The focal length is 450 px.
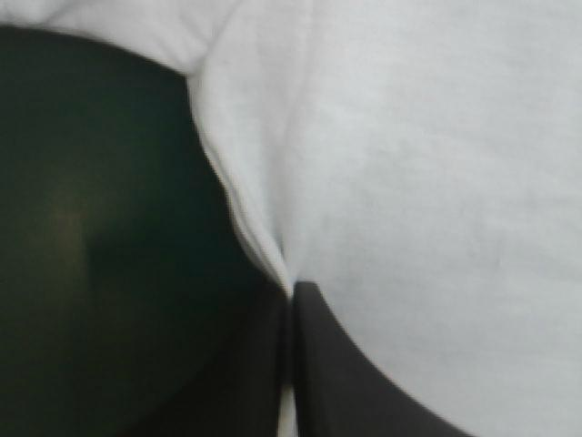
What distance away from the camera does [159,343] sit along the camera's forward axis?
0.12 metres

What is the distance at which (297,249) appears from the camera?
0.385ft

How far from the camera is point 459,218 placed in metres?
0.12

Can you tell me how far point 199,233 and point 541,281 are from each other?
0.296ft

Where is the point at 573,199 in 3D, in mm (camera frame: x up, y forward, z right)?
(-1, 116, 73)

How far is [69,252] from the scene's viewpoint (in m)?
0.11

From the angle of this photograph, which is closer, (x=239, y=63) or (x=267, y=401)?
(x=267, y=401)

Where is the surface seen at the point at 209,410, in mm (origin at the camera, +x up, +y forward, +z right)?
(-30, 64, -11)

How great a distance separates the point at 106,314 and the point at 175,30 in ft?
0.24

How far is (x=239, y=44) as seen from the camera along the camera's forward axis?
0.348 ft

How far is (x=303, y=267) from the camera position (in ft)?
0.39

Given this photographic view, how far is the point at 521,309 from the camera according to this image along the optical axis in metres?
0.12

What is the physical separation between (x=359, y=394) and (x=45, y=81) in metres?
0.09

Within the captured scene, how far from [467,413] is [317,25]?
113 millimetres

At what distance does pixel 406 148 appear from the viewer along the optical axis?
0.11 meters

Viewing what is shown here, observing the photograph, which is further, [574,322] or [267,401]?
[574,322]

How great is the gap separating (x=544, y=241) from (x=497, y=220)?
14mm

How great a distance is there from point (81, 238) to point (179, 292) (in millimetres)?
28

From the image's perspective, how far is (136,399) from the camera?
12.3cm

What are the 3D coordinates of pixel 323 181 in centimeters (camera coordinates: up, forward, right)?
(0.4, 11.4, 0.9)
